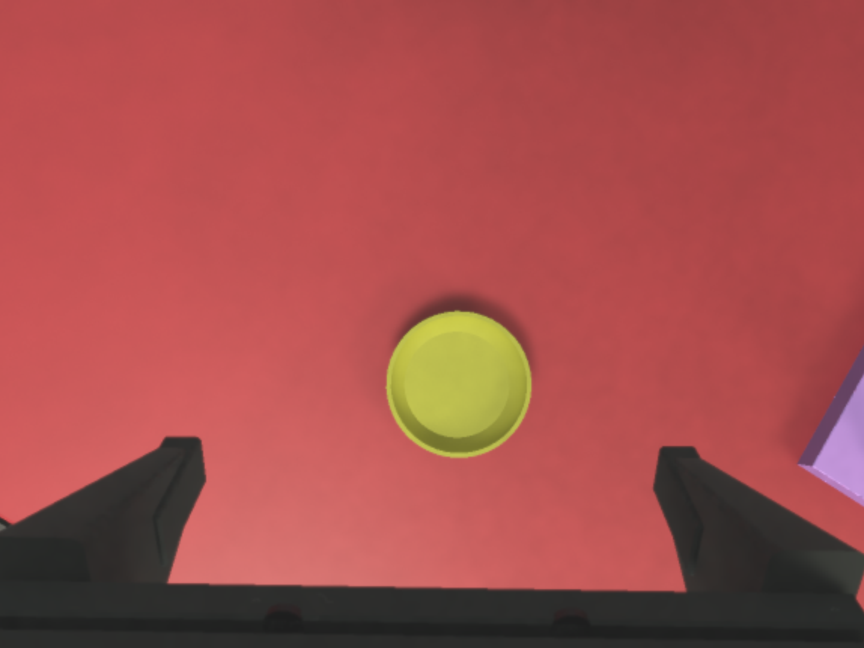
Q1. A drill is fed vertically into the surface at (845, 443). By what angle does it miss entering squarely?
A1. 0°

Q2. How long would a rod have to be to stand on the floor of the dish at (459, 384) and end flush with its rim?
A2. 9 mm

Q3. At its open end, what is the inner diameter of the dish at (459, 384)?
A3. 63 mm

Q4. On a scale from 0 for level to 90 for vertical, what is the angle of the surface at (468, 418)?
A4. 0°

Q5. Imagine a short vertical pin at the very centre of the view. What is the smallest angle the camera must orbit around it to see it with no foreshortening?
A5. 83°

